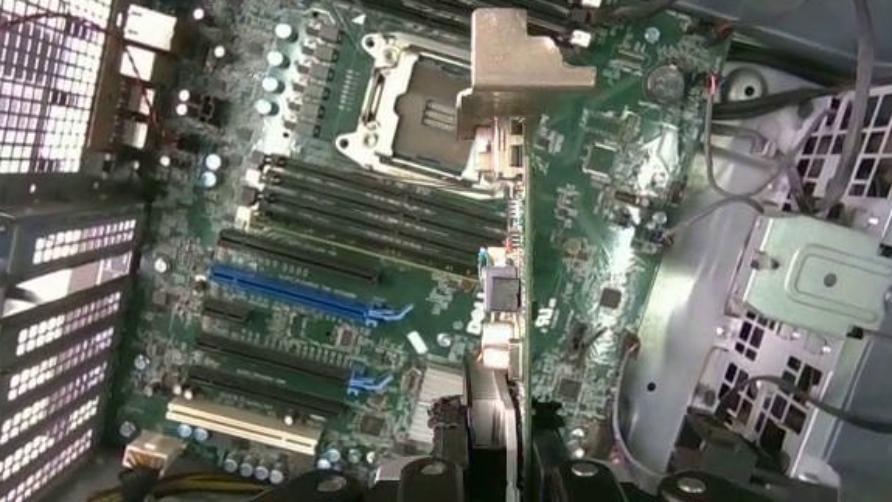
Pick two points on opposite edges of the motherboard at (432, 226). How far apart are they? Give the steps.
True size ≈ 29.0 cm
Endpoints: (143, 150), (651, 284)
Size in the image = sqrt((651 - 143)^2 + (284 - 150)^2) = 525 px
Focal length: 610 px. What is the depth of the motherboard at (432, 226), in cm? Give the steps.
Depth = focal length * true size / size in the image = 610 * 29.0 / 525 = 33.7 cm
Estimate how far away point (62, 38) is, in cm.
26.0
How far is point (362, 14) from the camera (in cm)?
32.5
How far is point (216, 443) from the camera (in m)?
0.35
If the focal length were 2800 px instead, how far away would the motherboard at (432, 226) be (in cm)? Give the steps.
Depth = focal length * true size / size in the image = 2800 * 29.0 / 525 = 154.7 cm
